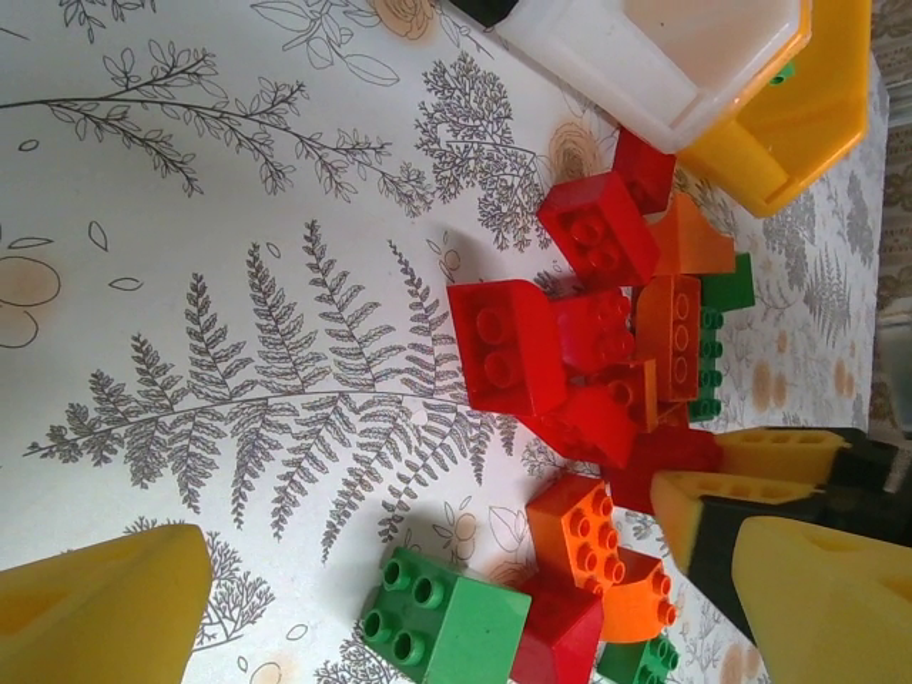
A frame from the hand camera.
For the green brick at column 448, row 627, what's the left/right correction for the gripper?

left: 0.2in

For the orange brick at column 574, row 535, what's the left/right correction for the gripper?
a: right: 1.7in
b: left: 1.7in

a

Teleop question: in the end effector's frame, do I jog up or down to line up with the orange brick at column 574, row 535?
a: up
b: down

b

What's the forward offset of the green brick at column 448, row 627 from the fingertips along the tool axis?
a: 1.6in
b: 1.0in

a

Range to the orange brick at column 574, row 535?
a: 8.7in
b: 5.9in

a

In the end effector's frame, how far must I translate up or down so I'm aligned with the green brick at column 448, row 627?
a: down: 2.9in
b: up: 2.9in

a

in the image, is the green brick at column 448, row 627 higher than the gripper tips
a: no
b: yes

a

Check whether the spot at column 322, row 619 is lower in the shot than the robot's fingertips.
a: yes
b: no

a

